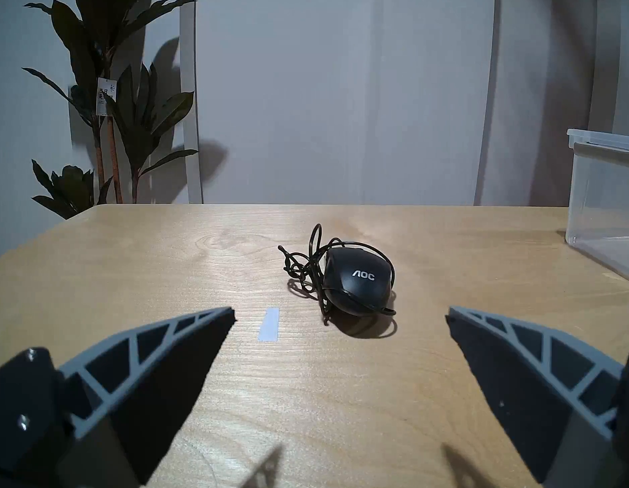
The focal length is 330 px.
At what distance from the camera does point (251,80) appear? -> ~1.4m
How far into the scene is point (201,111), counting from the camera? -> ~1.4m
From the camera, how far is point (498,249)? -> ~0.4m
I'm wondering how far point (509,11) is from point (498,249). -> ~1.6m
Check which of point (534,186) and point (509,11) is farther from the camera. -> point (534,186)
Give me the depth of point (448,100). -> ~1.3m
